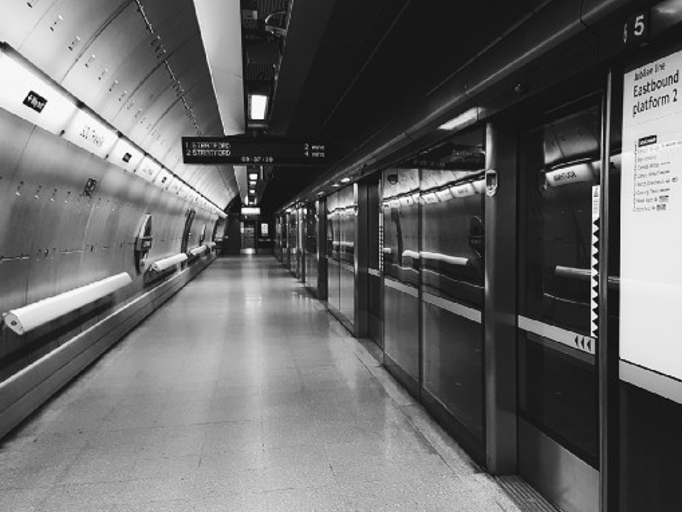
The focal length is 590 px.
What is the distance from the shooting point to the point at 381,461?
3.46 m

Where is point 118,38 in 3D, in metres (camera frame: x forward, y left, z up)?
(4.71, 1.69, 1.66)

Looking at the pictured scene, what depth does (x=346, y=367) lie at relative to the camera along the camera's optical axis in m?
5.98

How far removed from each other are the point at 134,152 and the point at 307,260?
8785mm

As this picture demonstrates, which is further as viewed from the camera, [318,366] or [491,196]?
[318,366]

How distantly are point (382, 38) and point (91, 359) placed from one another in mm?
4485

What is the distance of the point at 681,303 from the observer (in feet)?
5.72

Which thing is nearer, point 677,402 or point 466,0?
point 677,402

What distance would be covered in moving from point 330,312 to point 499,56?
7514 millimetres

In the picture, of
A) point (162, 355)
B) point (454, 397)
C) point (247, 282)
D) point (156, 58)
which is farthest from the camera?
point (247, 282)

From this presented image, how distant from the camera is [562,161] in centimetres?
300

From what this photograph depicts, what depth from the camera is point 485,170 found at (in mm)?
3247

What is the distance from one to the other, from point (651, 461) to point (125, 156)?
20.4 feet

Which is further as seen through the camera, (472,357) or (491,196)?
(472,357)

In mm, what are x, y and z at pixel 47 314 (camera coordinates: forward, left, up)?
(4988, 2358, -473)

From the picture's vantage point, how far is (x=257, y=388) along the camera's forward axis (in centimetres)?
523

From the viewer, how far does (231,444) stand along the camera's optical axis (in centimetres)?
384

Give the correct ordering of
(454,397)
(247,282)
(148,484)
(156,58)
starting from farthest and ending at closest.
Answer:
1. (247,282)
2. (156,58)
3. (454,397)
4. (148,484)

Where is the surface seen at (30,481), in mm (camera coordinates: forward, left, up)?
(3369, 1691, -1235)

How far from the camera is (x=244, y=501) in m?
2.99

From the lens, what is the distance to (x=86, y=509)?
9.75 ft

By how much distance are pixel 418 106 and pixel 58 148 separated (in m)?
2.93

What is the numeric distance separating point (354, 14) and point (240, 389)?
3164mm
